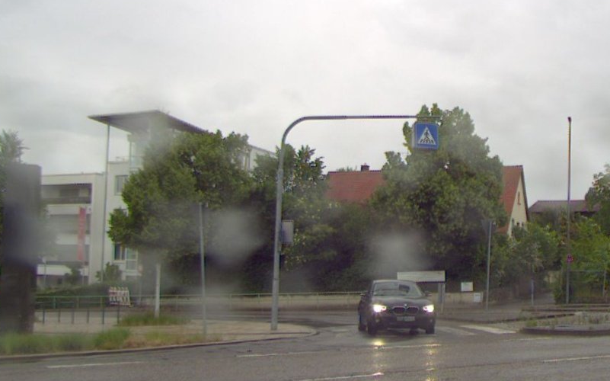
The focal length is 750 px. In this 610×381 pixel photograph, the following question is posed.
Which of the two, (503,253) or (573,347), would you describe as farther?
(503,253)

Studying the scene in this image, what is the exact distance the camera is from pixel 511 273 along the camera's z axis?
48492mm

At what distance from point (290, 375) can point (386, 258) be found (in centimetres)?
3689

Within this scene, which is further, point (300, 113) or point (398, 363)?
point (300, 113)

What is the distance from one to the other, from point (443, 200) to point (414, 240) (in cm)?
539

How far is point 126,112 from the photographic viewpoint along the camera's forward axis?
232ft

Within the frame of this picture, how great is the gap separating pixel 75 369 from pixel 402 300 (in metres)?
10.2

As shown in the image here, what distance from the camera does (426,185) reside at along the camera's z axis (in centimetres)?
4198

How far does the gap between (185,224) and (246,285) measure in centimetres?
2131

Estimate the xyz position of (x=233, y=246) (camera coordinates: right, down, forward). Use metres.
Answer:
(-4.62, 3.53, 49.50)

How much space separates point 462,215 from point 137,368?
33.7 meters

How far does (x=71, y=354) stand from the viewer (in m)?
12.2

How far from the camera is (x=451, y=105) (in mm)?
44323

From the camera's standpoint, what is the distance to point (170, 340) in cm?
1468

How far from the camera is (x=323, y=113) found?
23.7 metres

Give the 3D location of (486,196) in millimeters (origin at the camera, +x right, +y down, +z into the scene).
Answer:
(10407, 331, 42309)

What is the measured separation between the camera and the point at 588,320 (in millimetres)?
16849

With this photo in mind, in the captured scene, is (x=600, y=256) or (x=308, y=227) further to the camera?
(x=308, y=227)

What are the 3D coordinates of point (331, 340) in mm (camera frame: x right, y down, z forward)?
(542, 2857, 14729)

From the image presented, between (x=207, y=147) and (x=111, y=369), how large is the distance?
3931cm

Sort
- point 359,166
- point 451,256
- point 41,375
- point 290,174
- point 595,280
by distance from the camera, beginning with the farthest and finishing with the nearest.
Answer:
point 359,166 > point 290,174 > point 451,256 > point 595,280 > point 41,375

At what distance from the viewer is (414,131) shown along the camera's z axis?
2355cm

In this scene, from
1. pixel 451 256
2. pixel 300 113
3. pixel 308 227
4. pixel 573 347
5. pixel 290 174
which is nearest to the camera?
pixel 573 347
